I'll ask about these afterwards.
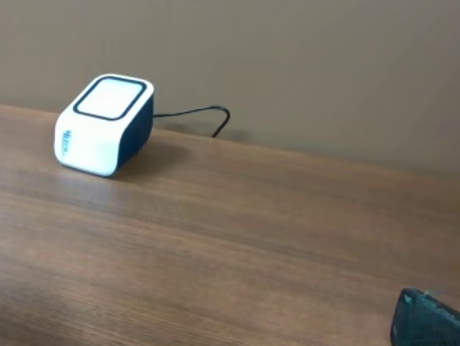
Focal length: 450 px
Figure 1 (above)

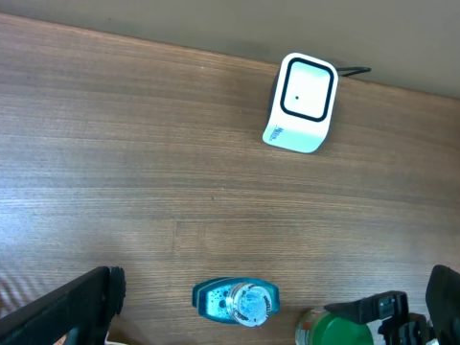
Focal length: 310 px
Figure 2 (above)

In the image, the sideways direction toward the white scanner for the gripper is right.
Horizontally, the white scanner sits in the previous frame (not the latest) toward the left.
